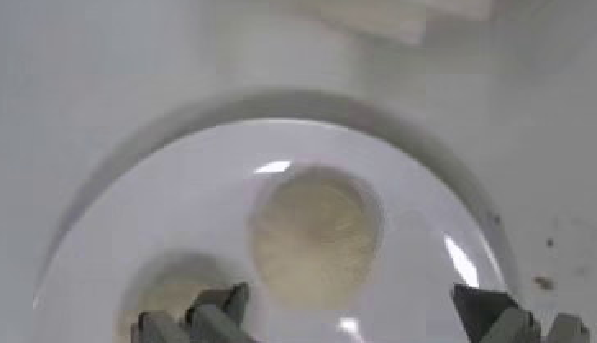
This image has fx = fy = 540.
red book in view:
no
the plate at (x=314, y=233)–the spot at pixel (x=551, y=73) distance:
21.2 cm
depth of the spot at pixel (x=494, y=143):
38.2 cm
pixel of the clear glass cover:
no clear glass cover in view
the spot at pixel (x=332, y=238) ↔ the spot at pixel (x=501, y=191) distance:
12.8 cm
